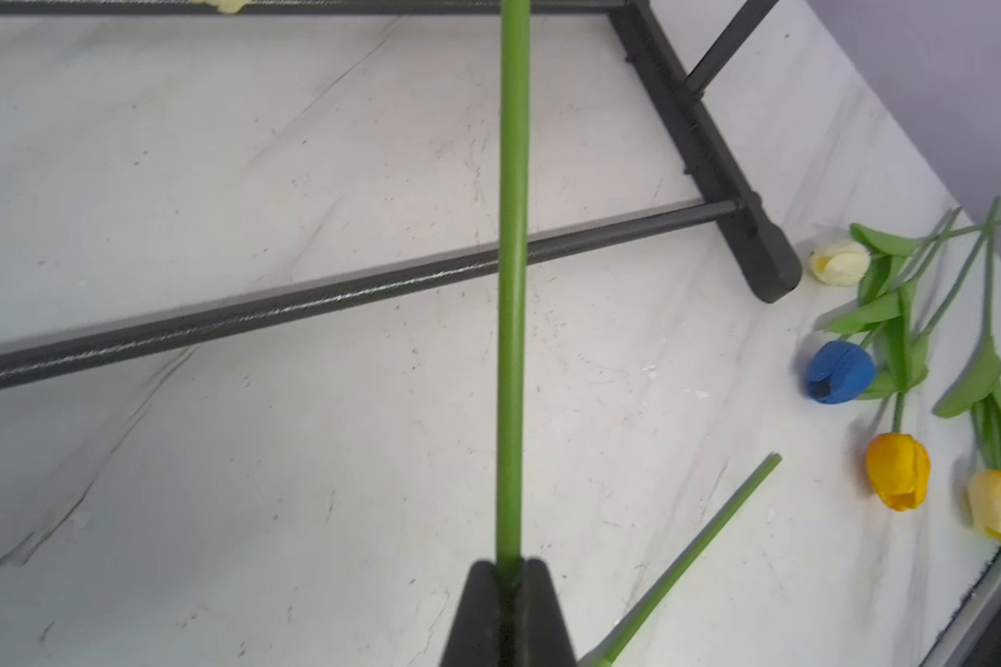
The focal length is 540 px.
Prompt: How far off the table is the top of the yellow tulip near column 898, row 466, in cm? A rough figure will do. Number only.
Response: 4

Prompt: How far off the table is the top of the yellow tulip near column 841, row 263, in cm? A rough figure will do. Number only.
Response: 3

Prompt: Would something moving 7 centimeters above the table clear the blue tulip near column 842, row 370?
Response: Yes.

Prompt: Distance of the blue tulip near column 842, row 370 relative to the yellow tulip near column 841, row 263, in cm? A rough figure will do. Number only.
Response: 8

